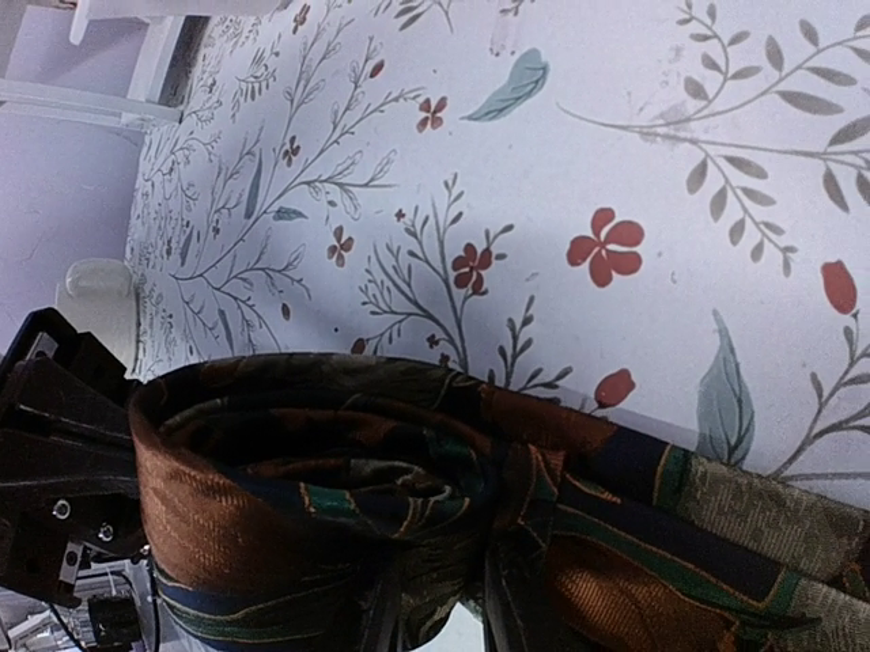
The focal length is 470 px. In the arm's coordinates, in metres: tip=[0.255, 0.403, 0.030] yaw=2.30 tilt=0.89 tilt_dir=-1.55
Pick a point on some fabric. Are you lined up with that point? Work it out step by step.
Fabric: pixel (333, 499)
Going straight down, the gripper lands at: (443, 560)
Gap right in the image ≈ 0.003 m
Gap up in the image ≈ 0.021 m
Image right, in the arm's axes = (cos(yaw), sin(yaw)) = (cos(2.30), sin(2.30)) = (-0.666, 0.746)
Image up, in the arm's axes = (-sin(yaw), cos(yaw)) = (-0.746, -0.666)
Move = gap right × image right + gap up × image up = 0.003 × (-0.666, 0.746) + 0.021 × (-0.746, -0.666) = (-0.018, -0.012) m
Target = tip + move = (0.255, 0.403) + (-0.018, -0.012) = (0.237, 0.391) m
Length of the move = √((-0.018)² + (-0.012)²) = 0.022 m
Lined up (within 0.02 m)? 0.022 ≥ 0.02, so no
